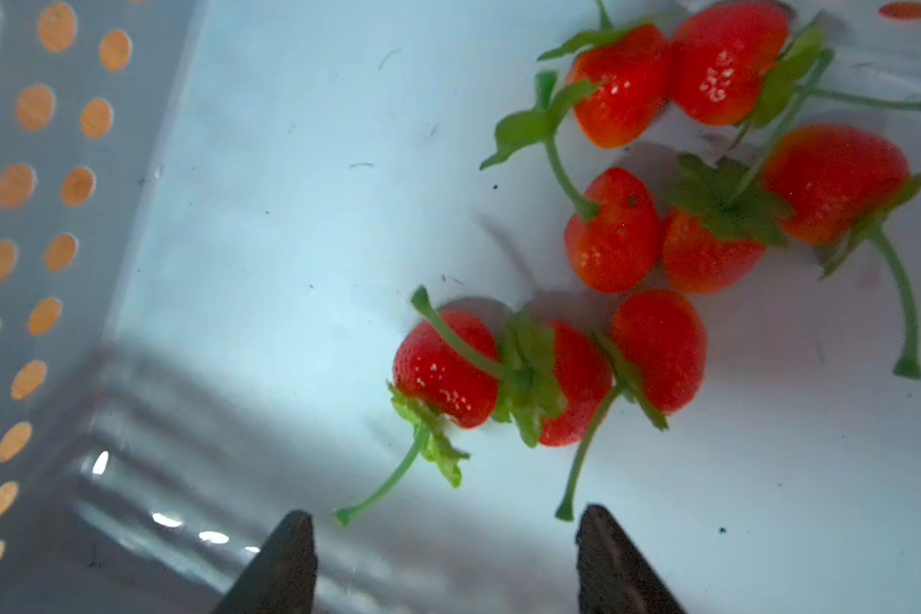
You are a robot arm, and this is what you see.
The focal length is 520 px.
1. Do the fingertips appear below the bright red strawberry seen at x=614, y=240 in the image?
yes
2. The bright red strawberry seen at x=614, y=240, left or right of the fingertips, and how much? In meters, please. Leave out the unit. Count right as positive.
0.035
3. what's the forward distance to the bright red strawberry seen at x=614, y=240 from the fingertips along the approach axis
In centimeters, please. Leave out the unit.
4.1
